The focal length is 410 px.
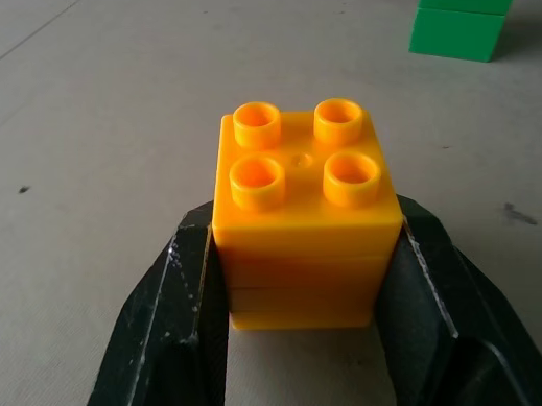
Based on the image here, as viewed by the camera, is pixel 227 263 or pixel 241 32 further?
pixel 241 32

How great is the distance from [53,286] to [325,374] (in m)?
0.07

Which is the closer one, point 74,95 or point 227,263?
point 227,263

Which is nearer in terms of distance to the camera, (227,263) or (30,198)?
(227,263)

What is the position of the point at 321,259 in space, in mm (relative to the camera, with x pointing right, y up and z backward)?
(9, -10, -75)

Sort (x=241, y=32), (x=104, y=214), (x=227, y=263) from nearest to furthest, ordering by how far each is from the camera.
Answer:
(x=227, y=263)
(x=104, y=214)
(x=241, y=32)

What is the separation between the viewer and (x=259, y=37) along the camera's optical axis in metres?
0.19

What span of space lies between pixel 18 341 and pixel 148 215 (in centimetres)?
4.6

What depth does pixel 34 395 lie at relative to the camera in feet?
0.30

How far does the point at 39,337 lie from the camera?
0.10 metres

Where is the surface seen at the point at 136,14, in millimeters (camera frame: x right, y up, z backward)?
(-73, 103, -217)

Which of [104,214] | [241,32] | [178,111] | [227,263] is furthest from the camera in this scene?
[241,32]

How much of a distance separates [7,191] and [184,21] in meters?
0.12

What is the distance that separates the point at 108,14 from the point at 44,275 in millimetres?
168

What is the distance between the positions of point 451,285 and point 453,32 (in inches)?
5.30

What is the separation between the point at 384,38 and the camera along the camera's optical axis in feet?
0.60

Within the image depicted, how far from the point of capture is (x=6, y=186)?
135 mm

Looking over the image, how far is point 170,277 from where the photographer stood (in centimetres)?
6.7

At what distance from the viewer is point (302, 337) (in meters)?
0.08

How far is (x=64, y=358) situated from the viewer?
0.311ft

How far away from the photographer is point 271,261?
0.248ft

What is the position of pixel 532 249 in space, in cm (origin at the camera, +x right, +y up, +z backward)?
(6.6, -1.2, -10.6)

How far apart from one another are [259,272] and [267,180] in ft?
0.06
